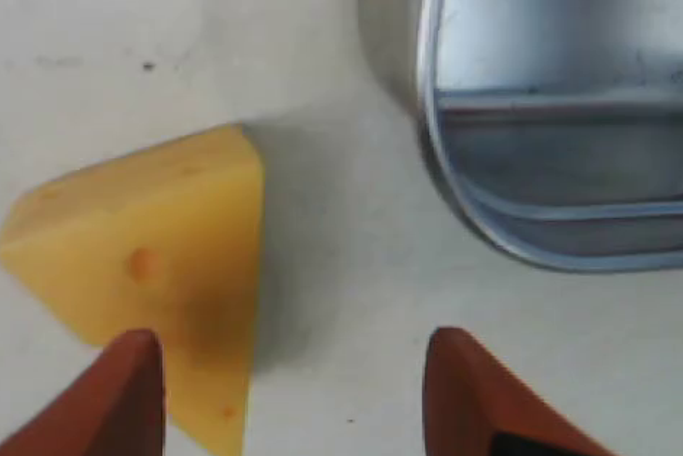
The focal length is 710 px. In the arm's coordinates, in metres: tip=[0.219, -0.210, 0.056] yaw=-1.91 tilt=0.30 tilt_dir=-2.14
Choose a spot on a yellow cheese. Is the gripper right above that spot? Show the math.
Yellow cheese: pixel (151, 263)
Where the gripper would land: (258, 306)
Error right in the picture ≈ -0.019 m
Error up in the picture ≈ 0.012 m
Picture right, in the arm's axes = (cos(yaw), sin(yaw)) = (cos(-1.91), sin(-1.91)) = (-0.333, -0.943)
Picture up, in the arm's axes = (-sin(yaw), cos(yaw)) = (0.943, -0.333)
Move = error right * picture right + error up * picture up = -0.019 * (-0.333, -0.943) + 0.012 * (0.943, -0.333) = (0.018, 0.014) m
New position = tip + move = (0.219, -0.210) + (0.018, 0.014) = (0.237, -0.196) m
Distance to move = sqrt(0.018^2 + 0.014^2) = 0.023 m
Lined up (within 0.02 m)? 0.023 >= 0.02, so no
